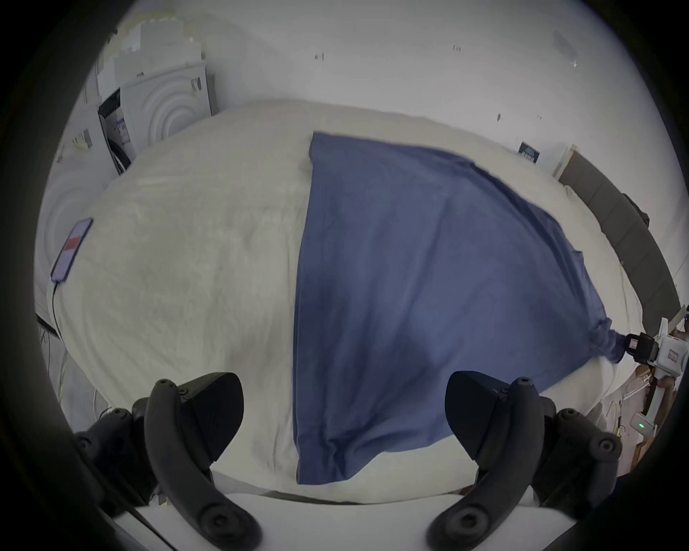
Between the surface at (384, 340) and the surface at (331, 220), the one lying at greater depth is the surface at (331, 220).
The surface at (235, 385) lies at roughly 3.2 inches from the camera.
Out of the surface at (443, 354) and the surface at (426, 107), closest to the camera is the surface at (443, 354).
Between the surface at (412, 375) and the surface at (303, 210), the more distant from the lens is the surface at (303, 210).
